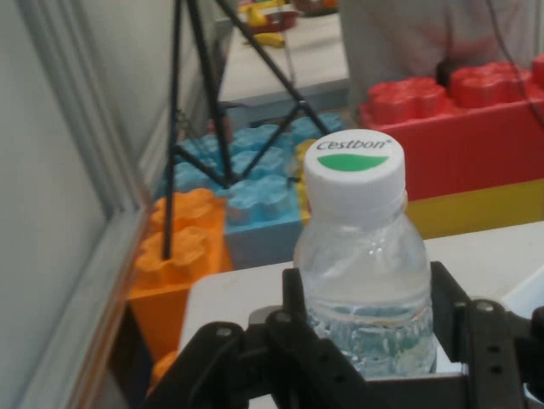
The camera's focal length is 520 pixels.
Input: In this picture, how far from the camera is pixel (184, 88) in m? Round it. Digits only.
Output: 1.6
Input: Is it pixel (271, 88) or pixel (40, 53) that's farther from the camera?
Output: pixel (271, 88)
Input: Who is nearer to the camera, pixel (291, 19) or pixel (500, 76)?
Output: pixel (500, 76)
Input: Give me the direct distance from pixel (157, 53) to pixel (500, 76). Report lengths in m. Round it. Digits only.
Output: 1.0
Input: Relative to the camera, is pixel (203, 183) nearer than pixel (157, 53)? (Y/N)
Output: Y
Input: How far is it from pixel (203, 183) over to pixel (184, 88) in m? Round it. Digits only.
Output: 0.6
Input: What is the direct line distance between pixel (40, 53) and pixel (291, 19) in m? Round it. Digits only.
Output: 1.3
